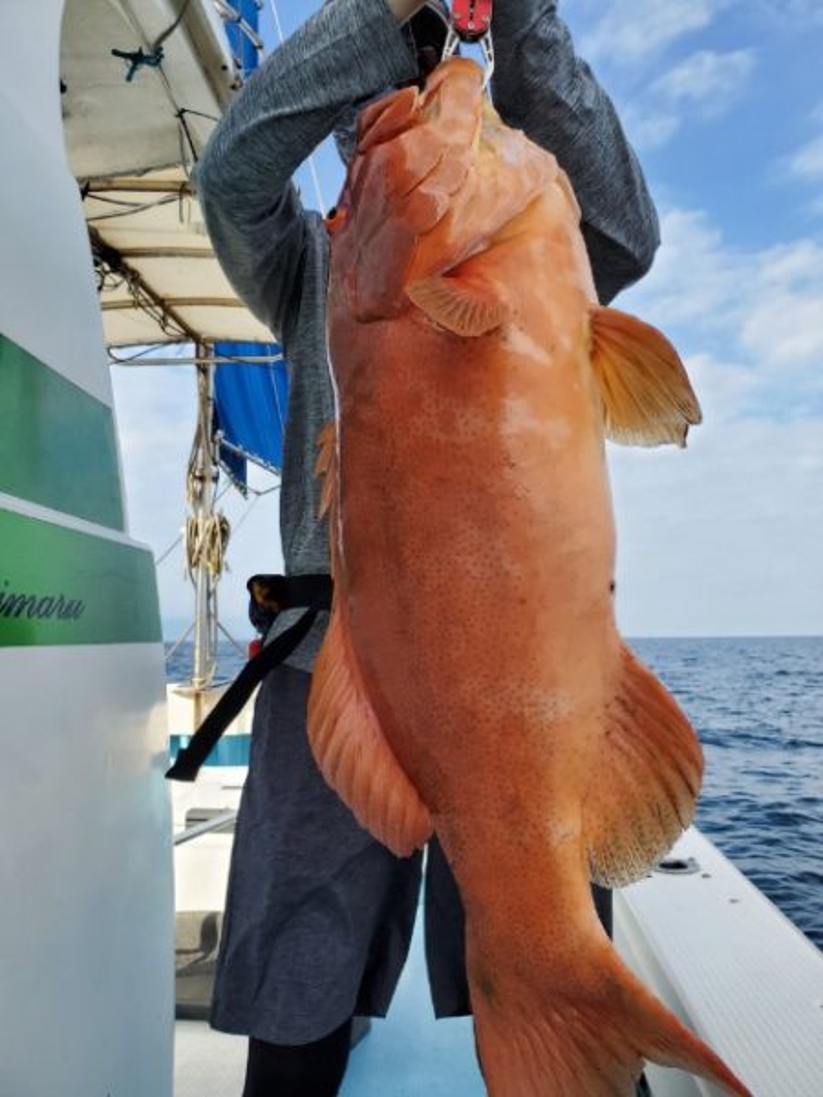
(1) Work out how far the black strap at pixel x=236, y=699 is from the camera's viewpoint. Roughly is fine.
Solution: The camera is 1.5 m from the black strap at pixel x=236, y=699.
